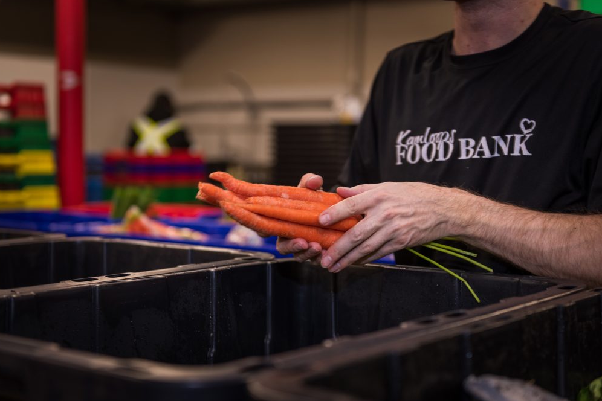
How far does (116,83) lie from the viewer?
10471mm

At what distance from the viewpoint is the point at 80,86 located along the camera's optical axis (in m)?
5.59

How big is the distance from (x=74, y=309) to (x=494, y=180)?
0.95 metres

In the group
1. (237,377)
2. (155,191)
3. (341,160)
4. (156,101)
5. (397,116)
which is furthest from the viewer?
(156,101)

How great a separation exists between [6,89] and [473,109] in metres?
4.35

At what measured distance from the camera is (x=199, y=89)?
1109 cm

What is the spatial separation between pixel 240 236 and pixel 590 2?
212 centimetres

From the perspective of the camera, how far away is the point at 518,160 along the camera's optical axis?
1.65 metres

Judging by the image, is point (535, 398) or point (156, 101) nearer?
point (535, 398)

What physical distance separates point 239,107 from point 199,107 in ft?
2.84

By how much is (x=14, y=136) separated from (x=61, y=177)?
530mm

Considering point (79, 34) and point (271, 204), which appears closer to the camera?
point (271, 204)

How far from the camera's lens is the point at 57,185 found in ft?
19.3

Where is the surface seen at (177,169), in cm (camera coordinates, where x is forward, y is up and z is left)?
(661, 27, 108)

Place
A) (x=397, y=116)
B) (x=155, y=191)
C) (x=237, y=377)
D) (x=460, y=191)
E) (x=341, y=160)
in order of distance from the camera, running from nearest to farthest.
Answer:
(x=237, y=377) < (x=460, y=191) < (x=397, y=116) < (x=341, y=160) < (x=155, y=191)

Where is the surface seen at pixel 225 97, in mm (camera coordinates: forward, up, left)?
(10645, 1453, 1069)

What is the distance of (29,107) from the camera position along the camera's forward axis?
5.31 meters

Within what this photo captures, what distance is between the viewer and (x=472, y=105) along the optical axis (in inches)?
70.0

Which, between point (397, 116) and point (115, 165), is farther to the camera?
point (115, 165)

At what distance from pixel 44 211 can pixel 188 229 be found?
1.04 metres

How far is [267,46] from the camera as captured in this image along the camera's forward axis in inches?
406

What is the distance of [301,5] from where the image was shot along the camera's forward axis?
32.4ft

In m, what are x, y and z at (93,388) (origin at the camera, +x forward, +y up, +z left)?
(0.71, -0.18, 0.19)
